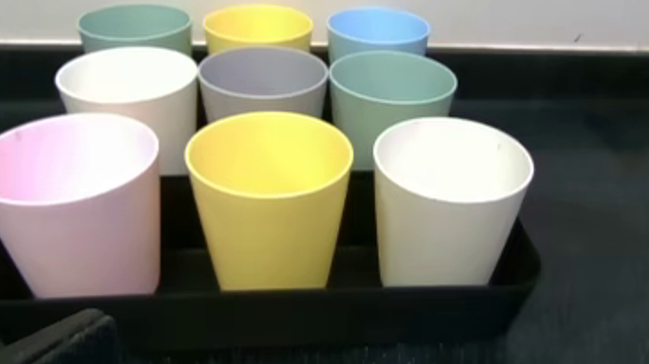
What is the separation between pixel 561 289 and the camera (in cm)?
32.0

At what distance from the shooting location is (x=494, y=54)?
0.48 m

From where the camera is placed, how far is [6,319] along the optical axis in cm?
25.2

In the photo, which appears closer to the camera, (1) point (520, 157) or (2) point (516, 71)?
(1) point (520, 157)

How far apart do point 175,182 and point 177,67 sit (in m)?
0.08

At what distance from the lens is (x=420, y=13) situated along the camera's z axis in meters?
0.47

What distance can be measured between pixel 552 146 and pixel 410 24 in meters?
0.15

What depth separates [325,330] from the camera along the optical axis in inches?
10.99

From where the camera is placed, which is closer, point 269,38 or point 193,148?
point 193,148

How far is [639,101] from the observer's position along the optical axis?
52.0cm

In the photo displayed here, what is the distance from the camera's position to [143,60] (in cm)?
35.6

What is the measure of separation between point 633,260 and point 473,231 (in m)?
0.15

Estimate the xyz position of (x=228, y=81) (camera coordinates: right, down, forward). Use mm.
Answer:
(-58, -61, 363)

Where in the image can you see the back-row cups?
(260,27)

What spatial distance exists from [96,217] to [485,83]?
0.35m

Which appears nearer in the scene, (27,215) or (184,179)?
(27,215)

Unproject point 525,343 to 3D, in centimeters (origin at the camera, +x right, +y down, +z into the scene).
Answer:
(10.1, 8.1, 28.7)

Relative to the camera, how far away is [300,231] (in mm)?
257
